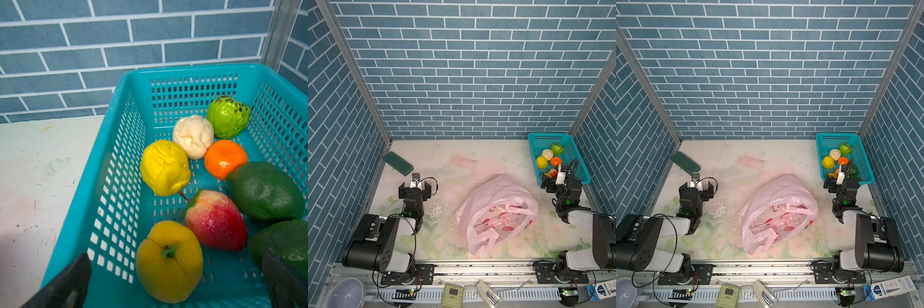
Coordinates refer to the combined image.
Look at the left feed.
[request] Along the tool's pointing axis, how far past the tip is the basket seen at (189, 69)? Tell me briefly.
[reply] About 29.6 cm along the axis.
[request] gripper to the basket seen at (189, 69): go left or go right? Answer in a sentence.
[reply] I'm going with right.
